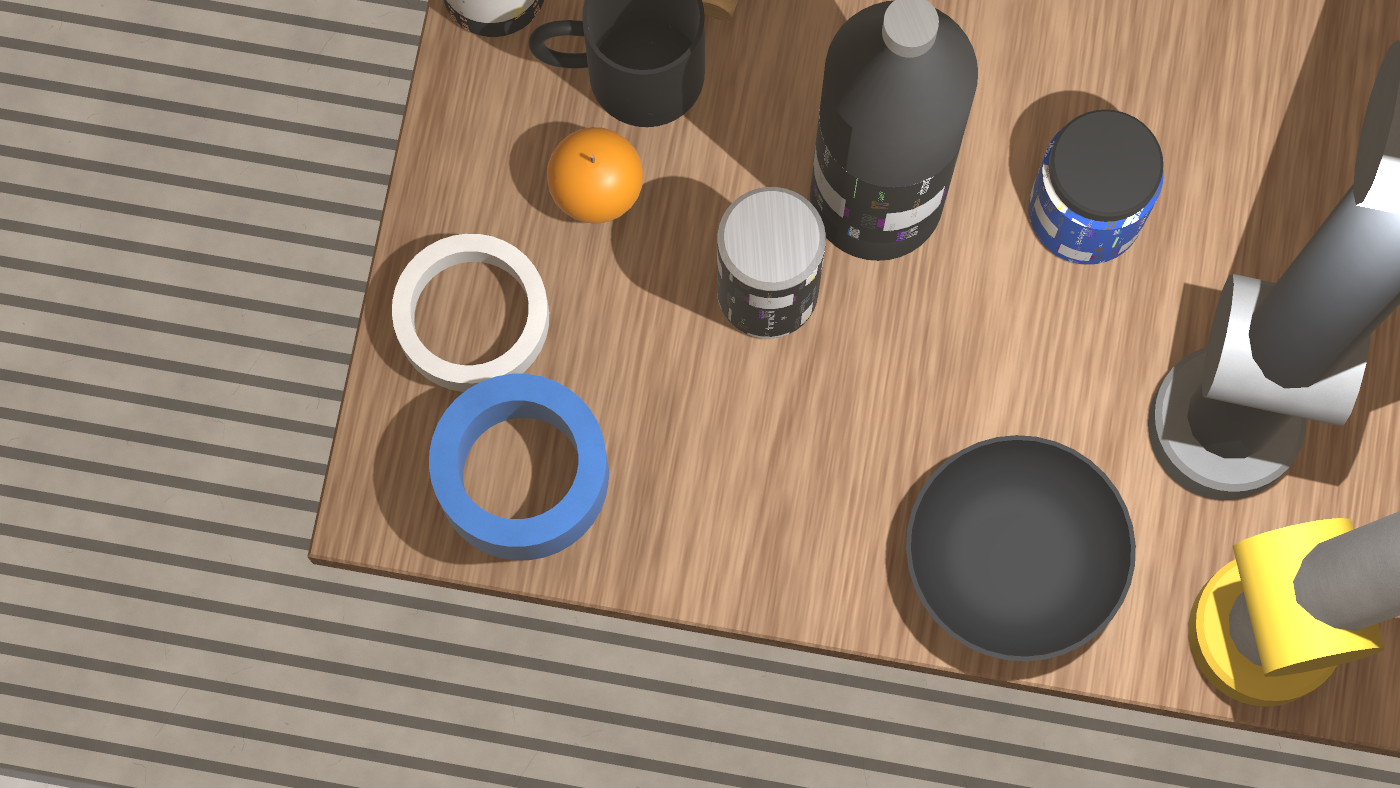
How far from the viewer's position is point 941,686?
2.340 metres

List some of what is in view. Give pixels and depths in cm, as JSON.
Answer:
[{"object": "can", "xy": [769, 262], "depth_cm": 164.6}, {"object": "bottle", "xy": [890, 127], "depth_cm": 153.8}]

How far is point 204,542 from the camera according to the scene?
7.782ft

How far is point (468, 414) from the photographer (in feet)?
5.579

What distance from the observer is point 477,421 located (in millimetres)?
1712

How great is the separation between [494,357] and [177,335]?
2.417 feet

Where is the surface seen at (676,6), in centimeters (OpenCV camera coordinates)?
(-1.5, -25.2, 176.9)

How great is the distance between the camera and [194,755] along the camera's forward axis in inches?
91.66

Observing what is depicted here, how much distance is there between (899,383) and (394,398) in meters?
0.326

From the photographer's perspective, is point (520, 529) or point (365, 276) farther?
point (365, 276)

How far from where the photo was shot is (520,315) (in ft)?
5.792

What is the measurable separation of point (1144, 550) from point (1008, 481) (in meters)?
0.097

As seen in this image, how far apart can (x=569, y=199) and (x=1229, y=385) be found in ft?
1.477

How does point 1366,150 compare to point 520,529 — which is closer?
point 1366,150

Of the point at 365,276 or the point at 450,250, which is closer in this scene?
the point at 450,250

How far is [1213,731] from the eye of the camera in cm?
233.0

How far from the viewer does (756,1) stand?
5.958 feet

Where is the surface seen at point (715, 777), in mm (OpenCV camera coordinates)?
(13, 328, 2322)
